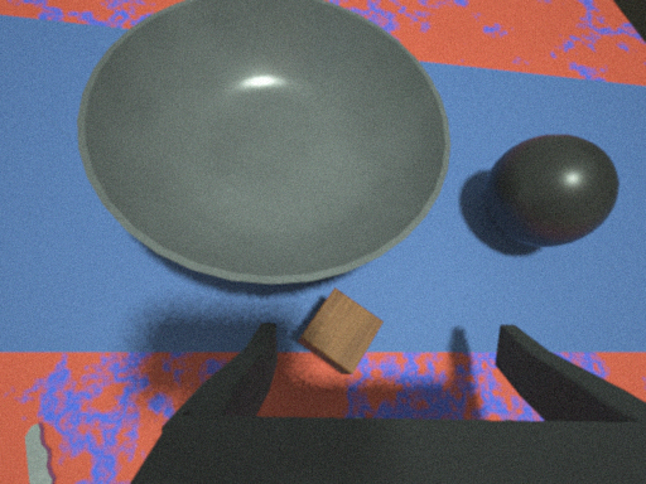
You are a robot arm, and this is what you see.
[request] Tell me by how much the bowl at (264,138) is farther from the camera than the ball at (550,190). Report lengths in inches.
[reply] 1.8 in.
[request] Tell me by how much the surface at (497,126) is farther from the camera than the surface at (570,223). Report lengths in inches.
[reply] 3.1 in.
[request] Tell me by how much the surface at (59,24) is farther from the camera than the block at (341,332). Report lengths in inches.
[reply] 3.0 in.
[request] Tell me by how much the surface at (476,226) is farther from the camera than the surface at (82,266). Report lengths in inches.
[reply] 1.5 in.
[request] Tell me by how much the surface at (541,74) is farther from the camera than the surface at (434,398). Report lengths in inches.
[reply] 3.9 in.
[request] What's the as-the-crow-flies distance from the bowl at (264,138) to the block at (341,332) (inches)?
[reply] 4.9 in.
